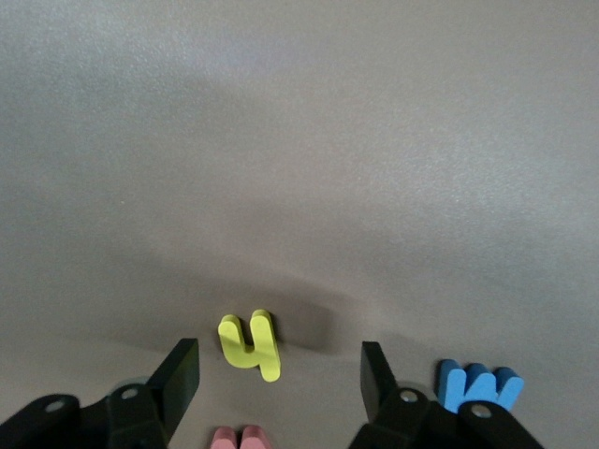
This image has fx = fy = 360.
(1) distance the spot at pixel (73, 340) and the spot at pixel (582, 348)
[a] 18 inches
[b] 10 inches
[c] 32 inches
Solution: [b]
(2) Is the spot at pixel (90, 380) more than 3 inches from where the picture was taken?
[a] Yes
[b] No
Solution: [a]
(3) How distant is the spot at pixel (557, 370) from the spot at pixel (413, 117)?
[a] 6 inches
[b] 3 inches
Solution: [a]
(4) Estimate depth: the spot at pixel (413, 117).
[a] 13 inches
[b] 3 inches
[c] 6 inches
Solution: [c]
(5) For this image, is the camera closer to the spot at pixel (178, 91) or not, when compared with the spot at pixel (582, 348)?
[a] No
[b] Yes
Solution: [b]
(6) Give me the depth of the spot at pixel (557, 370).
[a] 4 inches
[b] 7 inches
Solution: [b]
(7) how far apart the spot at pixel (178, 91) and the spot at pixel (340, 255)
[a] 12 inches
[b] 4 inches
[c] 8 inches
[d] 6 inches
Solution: [b]
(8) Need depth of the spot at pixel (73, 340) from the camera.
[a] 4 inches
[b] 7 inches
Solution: [b]
